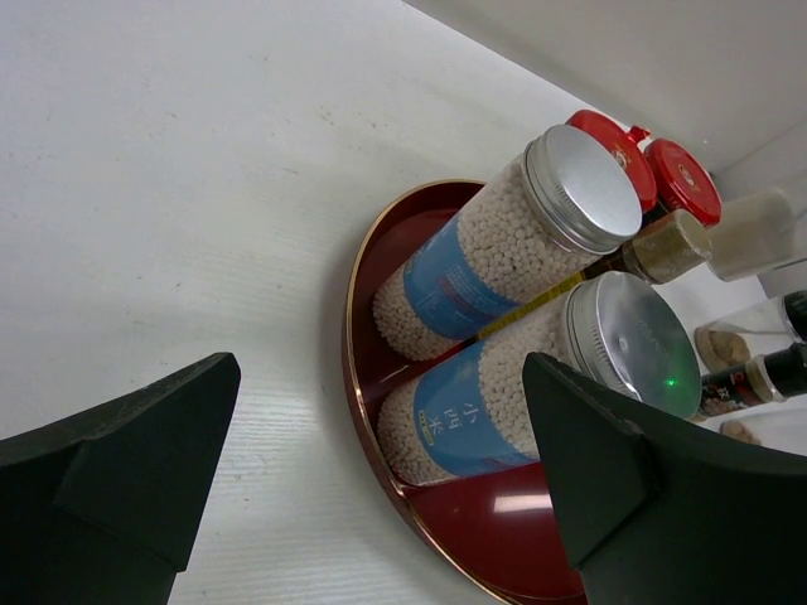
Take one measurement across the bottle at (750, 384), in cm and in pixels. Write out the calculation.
True size: about 3.5 cm
Edge pixels: (743, 363), (757, 405)
Apparent size = sqrt((757 - 743)^2 + (405 - 363)^2) = 44 px
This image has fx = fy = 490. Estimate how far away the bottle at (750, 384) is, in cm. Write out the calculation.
Depth = focal length * true size / apparent size = 490 * 3.5 / 44 = 39.0 cm
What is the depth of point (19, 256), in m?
0.219
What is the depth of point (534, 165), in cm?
19.7
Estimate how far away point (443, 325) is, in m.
0.260
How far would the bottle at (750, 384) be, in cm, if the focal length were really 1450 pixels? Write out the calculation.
Depth = focal length * true size / apparent size = 1450 * 3.5 / 44 = 115.3 cm
